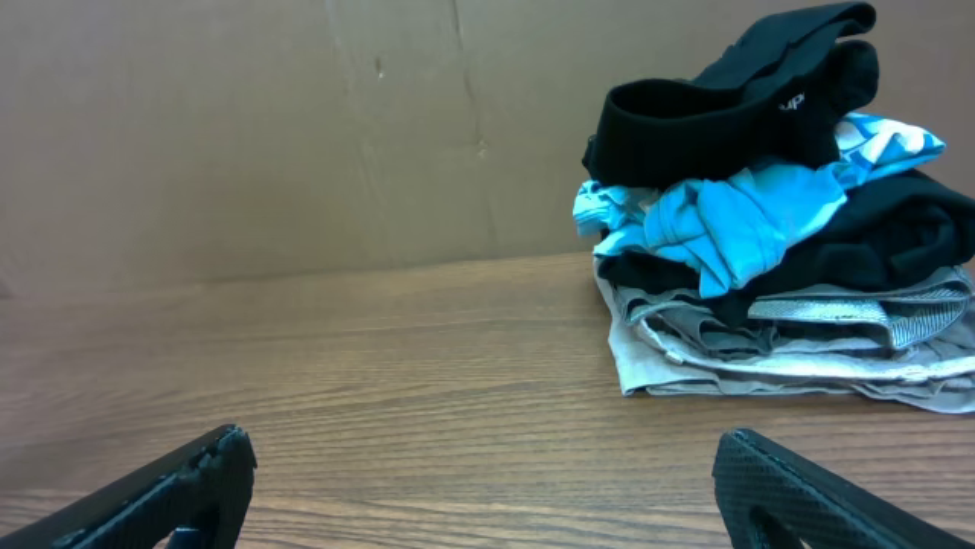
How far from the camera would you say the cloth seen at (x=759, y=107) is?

approximately 29 cm

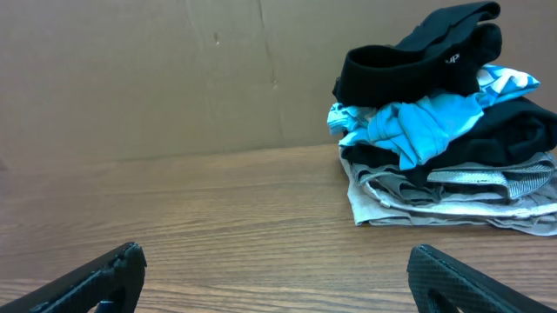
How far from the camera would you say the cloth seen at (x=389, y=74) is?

approximately 29 cm

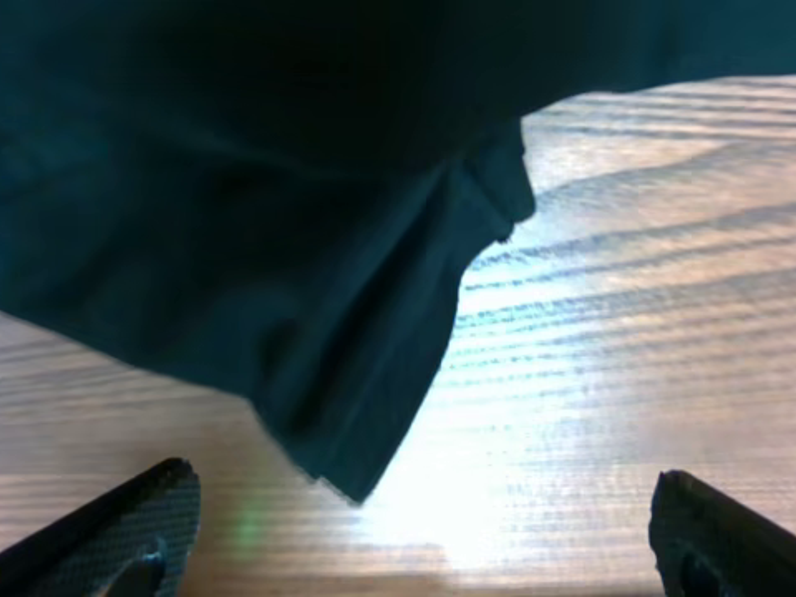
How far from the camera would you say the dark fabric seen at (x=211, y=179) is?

approximately 14 cm

